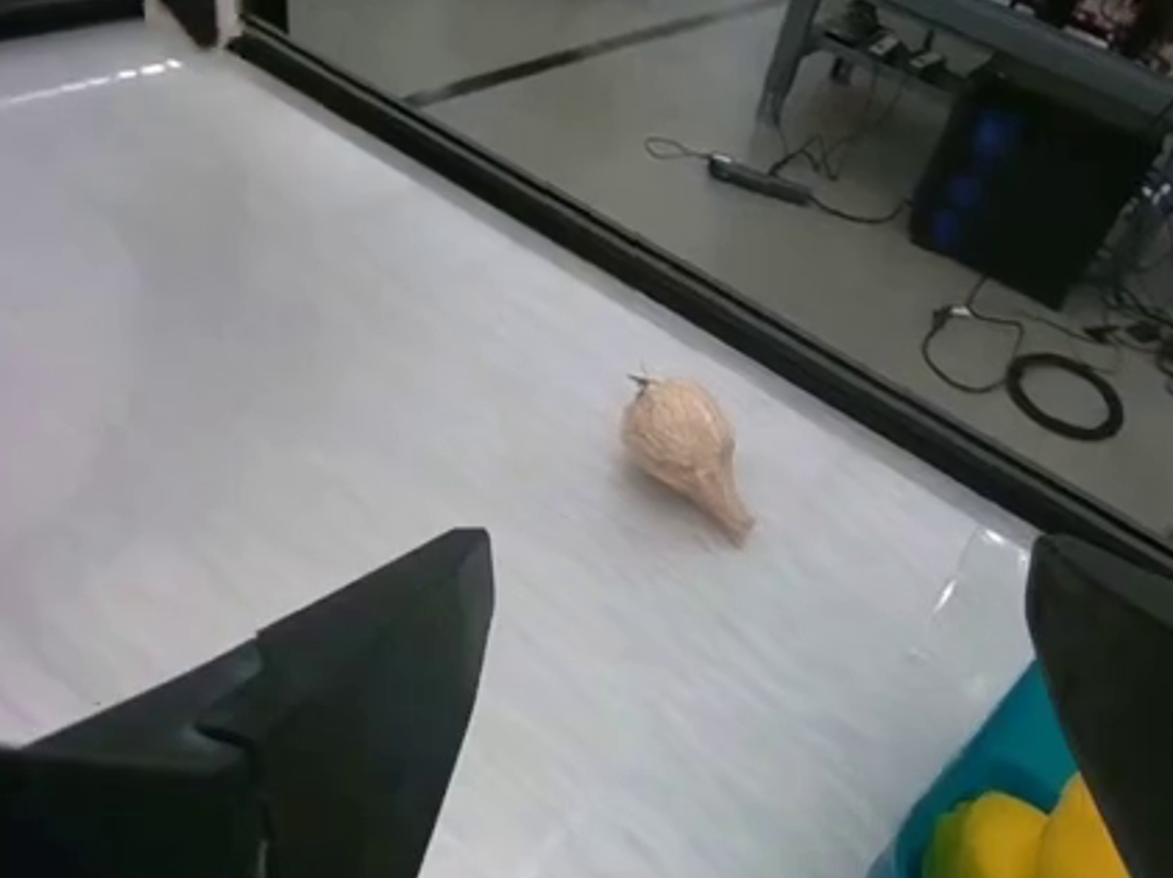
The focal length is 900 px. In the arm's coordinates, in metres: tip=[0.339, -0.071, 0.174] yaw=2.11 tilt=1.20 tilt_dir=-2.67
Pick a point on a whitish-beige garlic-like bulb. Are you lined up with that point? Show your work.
Whitish-beige garlic-like bulb: pixel (675, 430)
Going straight down, the gripper lands: below the image
Error right in the image ≈ 0.014 m
Error up in the image ≈ 0.185 m
Image right, in the arm's axes = (cos(yaw), sin(yaw)) = (cos(2.11), sin(2.11)) = (-0.513, 0.858)
Image up, in the arm's axes = (-sin(yaw), cos(yaw)) = (-0.858, -0.513)
Move = error right · image right + error up · image up = 0.014 · (-0.513, 0.858) + 0.185 · (-0.858, -0.513) = (-0.166, -0.083) m
Goal = tip + move = (0.339, -0.071) + (-0.166, -0.083) = (0.173, -0.154) m
Distance to move = √((-0.166)² + (-0.083)²) = 0.186 m
Lined up (within 0.02 m)? 0.186 ≥ 0.02, so no
